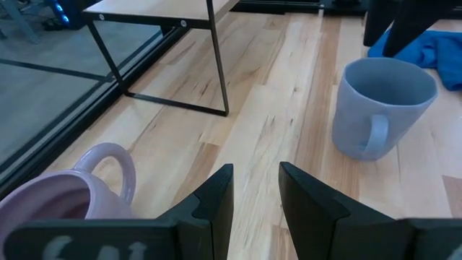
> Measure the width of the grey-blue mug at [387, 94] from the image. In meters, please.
0.086m
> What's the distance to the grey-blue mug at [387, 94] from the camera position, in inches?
11.2in
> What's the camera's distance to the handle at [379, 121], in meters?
0.222m
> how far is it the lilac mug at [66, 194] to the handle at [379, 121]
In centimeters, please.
28.8cm
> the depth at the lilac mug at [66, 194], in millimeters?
195mm
